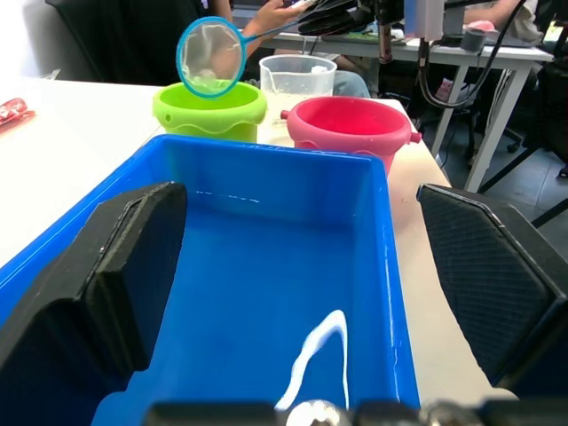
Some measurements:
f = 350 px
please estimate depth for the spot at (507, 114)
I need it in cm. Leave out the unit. 112.6
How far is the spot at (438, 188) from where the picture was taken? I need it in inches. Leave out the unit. 3.5
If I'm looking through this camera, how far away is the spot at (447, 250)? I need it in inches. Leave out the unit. 3.3
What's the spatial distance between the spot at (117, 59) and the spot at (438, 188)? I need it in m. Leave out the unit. 0.965
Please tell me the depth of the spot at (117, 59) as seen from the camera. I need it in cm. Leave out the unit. 85.8
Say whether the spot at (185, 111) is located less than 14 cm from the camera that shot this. nope
